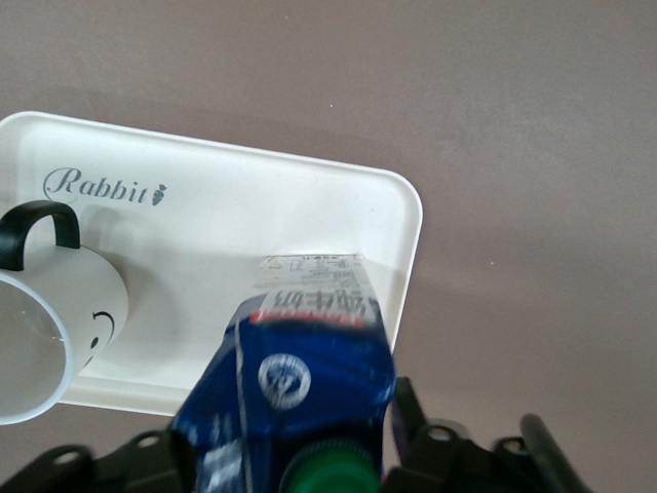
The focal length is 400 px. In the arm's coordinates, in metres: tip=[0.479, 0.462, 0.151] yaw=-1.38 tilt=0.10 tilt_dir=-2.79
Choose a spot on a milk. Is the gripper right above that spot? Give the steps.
Milk: pixel (298, 380)
Spot straight below the gripper: (311, 282)
Gap right in the image: about 0.000 m
Gap up in the image: about 0.025 m, ignoring height (the point only appears below the landing spot because of the viewpoint)
Image right, in the arm's axes = (cos(yaw), sin(yaw)) = (cos(-1.38), sin(-1.38)) = (0.190, -0.982)
Image up, in the arm's axes = (-sin(yaw), cos(yaw)) = (0.982, 0.190)
Move = gap right * image right + gap up * image up = 0.000 * (0.190, -0.982) + 0.025 * (0.982, 0.190) = (0.025, 0.005) m
Target = tip + move = (0.479, 0.462) + (0.025, 0.005) = (0.504, 0.467) m
Length of the move = sqrt(0.025^2 + 0.005^2) = 0.025 m
Lined up (within 0.02 m)? 0.025 >= 0.02, so no
